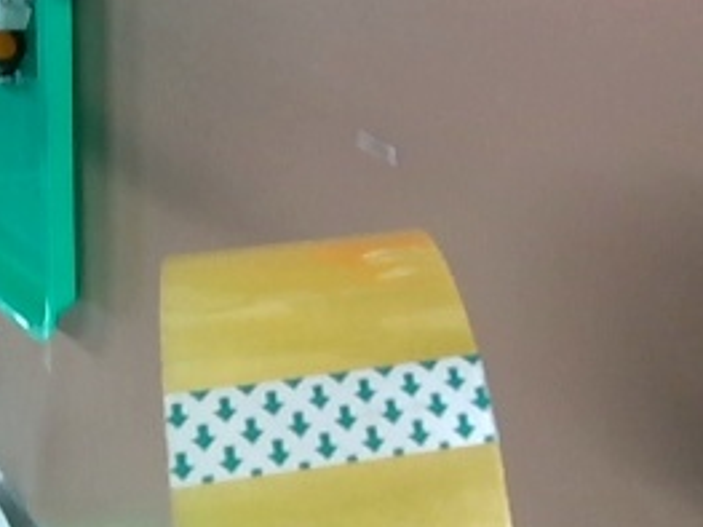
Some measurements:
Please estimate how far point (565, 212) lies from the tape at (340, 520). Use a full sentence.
The 3D distance between point (565, 212) and the tape at (340, 520) comes to 28cm.

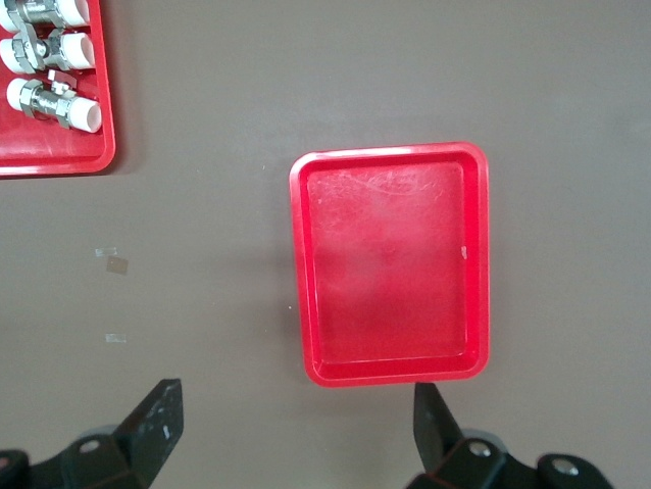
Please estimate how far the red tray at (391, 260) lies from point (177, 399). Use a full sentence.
The 3D distance between the red tray at (391, 260) and point (177, 399) comes to 45cm.

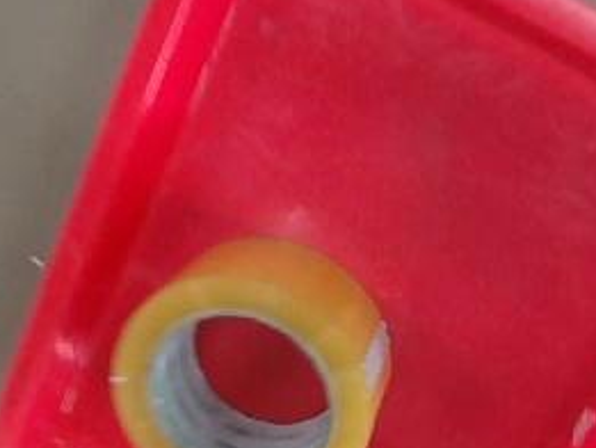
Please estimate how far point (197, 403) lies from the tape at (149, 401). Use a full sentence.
The 3D distance between point (197, 403) and the tape at (149, 401) comes to 3cm.

